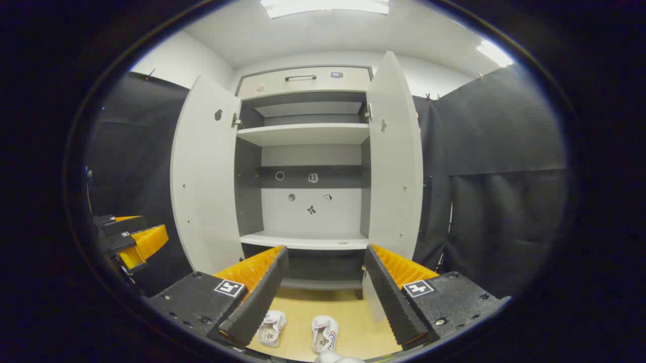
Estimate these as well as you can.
### From where the camera stands, is the point at 305,150 or the square black-and-white marker tag at 228,287 closer? Return JSON.
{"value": "square black-and-white marker tag at 228,287"}

### What's the distance from my viewpoint to the point at 338,218? In m, please. Return JSON.
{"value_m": 0.758}

### In the actual world, the square black-and-white marker tag at 228,287 is how far from the point at 299,64? In m, please. Return JSON.
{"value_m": 0.737}

### Tell me the distance from the viewpoint to the point at 232,158. In m, please. Return JSON.
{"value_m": 0.484}

### closer to camera: the point at 341,143 or the point at 358,92? Return JSON.
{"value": "point at 358,92"}

### Give me the depth of the point at 246,244. In m, please. Return JSON.
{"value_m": 0.538}

### The point at 232,158 and the point at 358,92: distance? In m, please. Return JSON.
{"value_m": 0.516}

### Range to the point at 299,64? In m, please. Return JSON.
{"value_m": 0.463}

